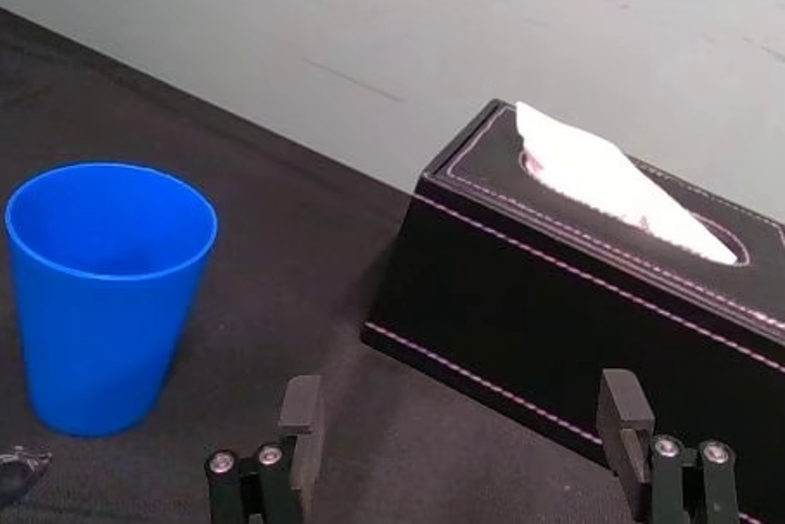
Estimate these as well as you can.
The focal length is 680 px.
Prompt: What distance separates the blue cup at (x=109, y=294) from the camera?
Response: 7.8 in

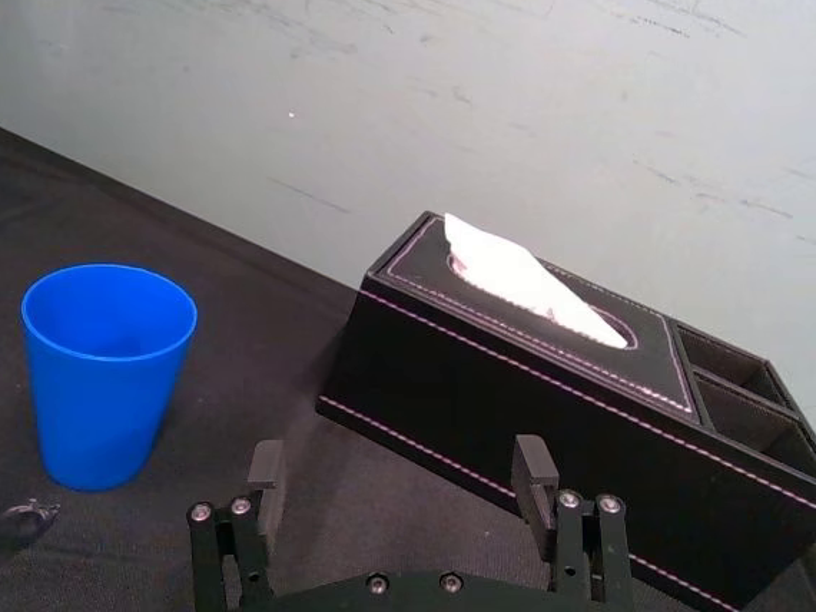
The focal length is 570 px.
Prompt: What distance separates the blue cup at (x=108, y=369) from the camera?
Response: 7.7 in

